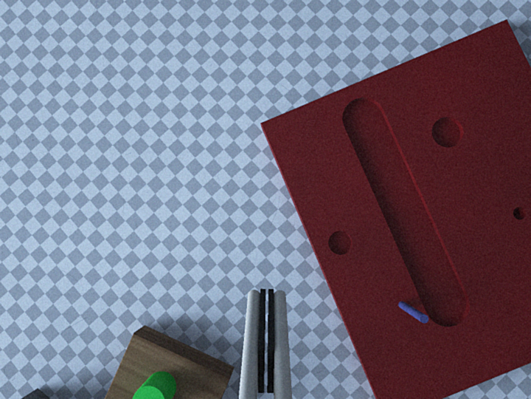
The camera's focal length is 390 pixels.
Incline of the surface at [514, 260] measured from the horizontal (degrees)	0
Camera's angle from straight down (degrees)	5
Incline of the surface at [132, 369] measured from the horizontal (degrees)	0
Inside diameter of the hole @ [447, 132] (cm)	2
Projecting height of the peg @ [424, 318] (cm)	4
